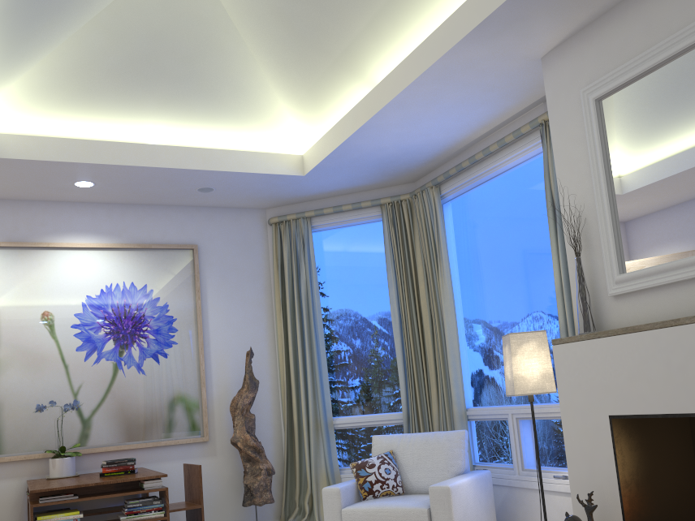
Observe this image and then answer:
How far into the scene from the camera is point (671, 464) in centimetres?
307

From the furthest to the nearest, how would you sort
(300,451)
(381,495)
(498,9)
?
1. (300,451)
2. (381,495)
3. (498,9)

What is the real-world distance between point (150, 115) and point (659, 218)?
3.11 meters

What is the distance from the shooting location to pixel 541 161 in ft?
13.9

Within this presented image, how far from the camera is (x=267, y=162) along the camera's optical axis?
16.1ft

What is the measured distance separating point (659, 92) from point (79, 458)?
13.5ft

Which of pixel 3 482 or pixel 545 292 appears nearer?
pixel 545 292

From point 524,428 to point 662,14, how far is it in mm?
2384

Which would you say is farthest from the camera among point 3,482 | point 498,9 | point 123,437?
point 123,437

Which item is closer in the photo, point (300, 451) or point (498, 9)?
point (498, 9)

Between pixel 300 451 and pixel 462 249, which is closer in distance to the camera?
pixel 462 249

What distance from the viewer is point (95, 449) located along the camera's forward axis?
481cm

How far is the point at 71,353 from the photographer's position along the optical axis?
4899mm

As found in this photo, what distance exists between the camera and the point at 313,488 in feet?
16.9

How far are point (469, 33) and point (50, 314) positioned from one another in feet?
11.0

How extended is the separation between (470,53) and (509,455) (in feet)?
7.87

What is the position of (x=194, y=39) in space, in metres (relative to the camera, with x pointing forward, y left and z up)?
(4.31, 0.90, 1.30)

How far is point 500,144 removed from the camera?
4.34 m

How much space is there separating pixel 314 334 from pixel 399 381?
0.74 meters

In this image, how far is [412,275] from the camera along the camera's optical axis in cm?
527

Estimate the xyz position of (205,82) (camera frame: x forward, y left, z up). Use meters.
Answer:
(4.54, 0.88, 1.11)

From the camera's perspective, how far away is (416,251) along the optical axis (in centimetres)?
521

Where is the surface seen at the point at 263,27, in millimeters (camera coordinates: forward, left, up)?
(4226, 485, 1343)
